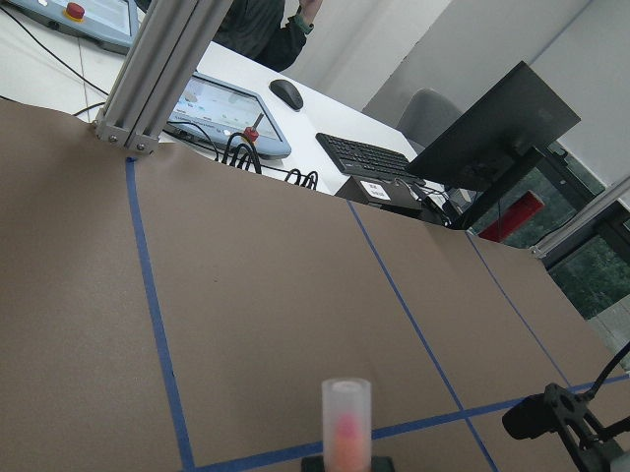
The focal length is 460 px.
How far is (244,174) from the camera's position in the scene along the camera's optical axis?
668 mm

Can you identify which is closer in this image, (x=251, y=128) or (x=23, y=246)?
(x=23, y=246)

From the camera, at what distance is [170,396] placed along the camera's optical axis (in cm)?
37.2

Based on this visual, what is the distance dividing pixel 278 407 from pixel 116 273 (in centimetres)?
19.5

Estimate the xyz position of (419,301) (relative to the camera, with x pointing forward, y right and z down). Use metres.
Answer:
(0.732, 0.168, 0.102)

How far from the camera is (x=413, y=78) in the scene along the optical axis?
93.14 inches

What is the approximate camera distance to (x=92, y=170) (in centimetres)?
48.6

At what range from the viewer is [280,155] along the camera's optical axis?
3.180ft

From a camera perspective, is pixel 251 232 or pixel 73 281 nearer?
pixel 73 281

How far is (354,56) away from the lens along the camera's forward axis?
2.419m

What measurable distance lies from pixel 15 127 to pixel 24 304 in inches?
8.40

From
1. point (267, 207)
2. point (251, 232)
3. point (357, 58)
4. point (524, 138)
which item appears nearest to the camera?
point (251, 232)

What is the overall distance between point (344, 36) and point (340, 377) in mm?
2304

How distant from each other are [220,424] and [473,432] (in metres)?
0.365

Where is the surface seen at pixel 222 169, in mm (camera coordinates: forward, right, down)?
(641, -129, -96)

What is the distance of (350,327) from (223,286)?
17.9 centimetres

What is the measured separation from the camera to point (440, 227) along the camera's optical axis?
3.341 ft

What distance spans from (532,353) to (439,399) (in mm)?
371

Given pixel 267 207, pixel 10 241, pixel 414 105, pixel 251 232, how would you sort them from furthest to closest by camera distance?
pixel 414 105
pixel 267 207
pixel 251 232
pixel 10 241

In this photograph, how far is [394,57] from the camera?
2281mm

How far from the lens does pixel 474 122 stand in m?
0.975

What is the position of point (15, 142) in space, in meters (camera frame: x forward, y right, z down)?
(0.449, -0.296, -0.095)

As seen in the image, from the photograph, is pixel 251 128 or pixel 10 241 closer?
pixel 10 241
